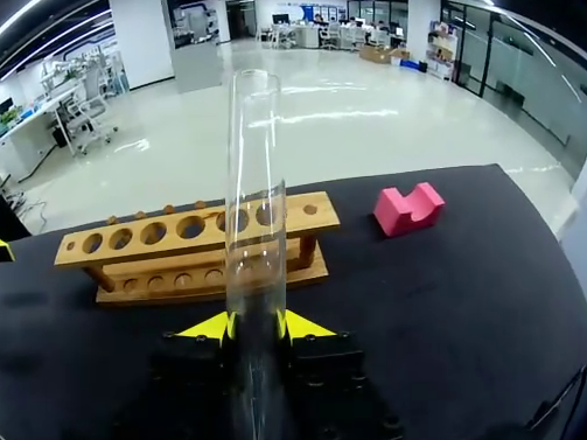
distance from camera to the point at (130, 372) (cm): 15.2
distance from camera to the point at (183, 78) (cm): 289.1
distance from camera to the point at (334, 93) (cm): 292.8
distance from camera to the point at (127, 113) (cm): 271.7
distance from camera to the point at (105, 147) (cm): 206.2
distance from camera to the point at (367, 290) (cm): 22.7
